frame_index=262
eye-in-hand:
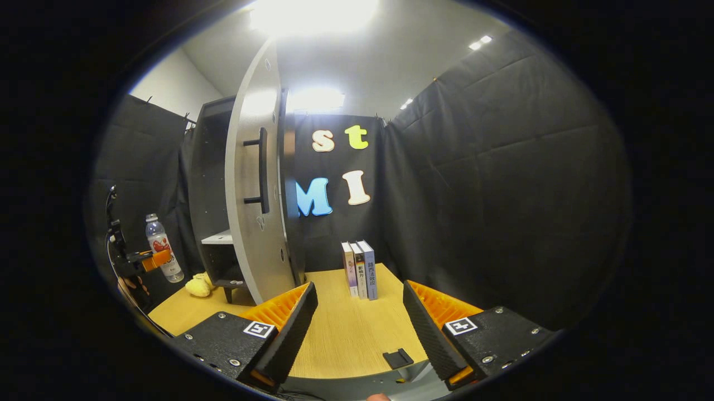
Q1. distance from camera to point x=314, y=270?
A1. 3.7 feet

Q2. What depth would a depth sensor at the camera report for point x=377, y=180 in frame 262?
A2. 4.4 feet

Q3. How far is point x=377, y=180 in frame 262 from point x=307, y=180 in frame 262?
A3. 1.7 feet

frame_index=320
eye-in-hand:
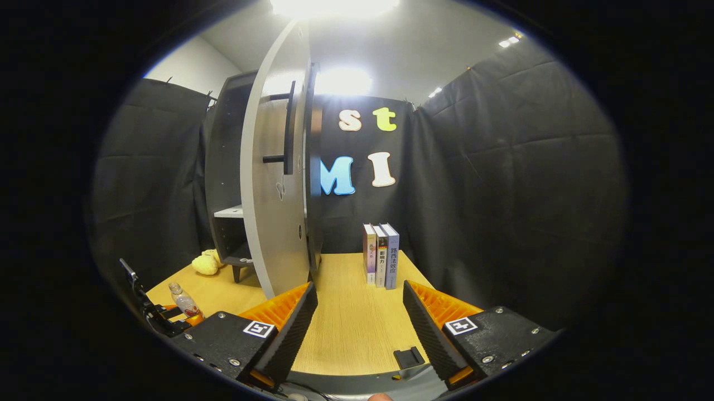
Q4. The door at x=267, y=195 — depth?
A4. 0.7 feet

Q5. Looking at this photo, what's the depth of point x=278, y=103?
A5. 0.6 feet

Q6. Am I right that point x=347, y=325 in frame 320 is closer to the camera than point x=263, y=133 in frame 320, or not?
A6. no

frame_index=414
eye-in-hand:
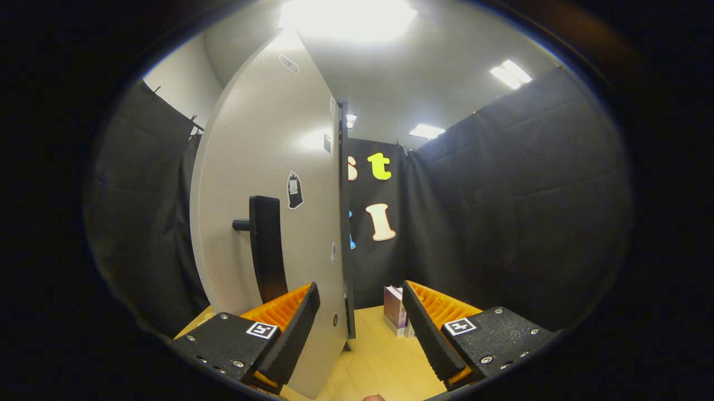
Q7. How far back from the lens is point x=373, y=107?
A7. 8.2 feet

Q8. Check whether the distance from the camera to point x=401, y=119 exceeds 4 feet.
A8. yes

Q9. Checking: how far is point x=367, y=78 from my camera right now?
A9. 6.1 feet

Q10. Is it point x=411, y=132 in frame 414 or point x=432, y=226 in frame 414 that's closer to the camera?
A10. point x=432, y=226 in frame 414

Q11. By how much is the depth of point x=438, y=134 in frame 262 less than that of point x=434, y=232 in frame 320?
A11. 0.6 feet

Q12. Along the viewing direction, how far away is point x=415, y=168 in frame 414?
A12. 4.5 feet

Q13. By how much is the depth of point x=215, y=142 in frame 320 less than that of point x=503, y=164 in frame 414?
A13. 0.6 feet

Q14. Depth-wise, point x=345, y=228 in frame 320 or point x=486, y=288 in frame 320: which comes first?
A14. point x=486, y=288 in frame 320

